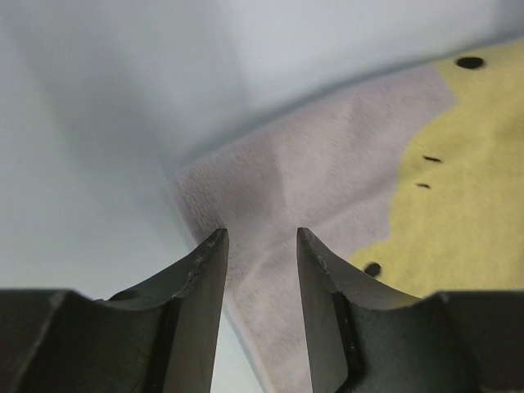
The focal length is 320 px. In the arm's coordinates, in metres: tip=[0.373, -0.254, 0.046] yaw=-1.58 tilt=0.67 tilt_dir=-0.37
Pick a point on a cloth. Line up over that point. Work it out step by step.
Cloth: pixel (399, 167)
Going straight down, the gripper lands at: (240, 213)
Offset right in the image ≈ 0.097 m
Offset up in the image ≈ 0.020 m
Image right, in the arm's axes = (cos(yaw), sin(yaw)) = (cos(-1.58), sin(-1.58)) = (-0.009, -1.000)
Image up, in the arm's axes = (-sin(yaw), cos(yaw)) = (1.000, -0.009)
Move = offset right × image right + offset up × image up = 0.097 × (-0.009, -1.000) + 0.020 × (1.000, -0.009) = (0.019, -0.097) m
New position = tip + move = (0.373, -0.254) + (0.019, -0.097) = (0.392, -0.351) m
Distance to move = √(0.019² + (-0.097)²) = 0.099 m
Already lined up (within 0.02 m)? 0.099 ≥ 0.02, so no
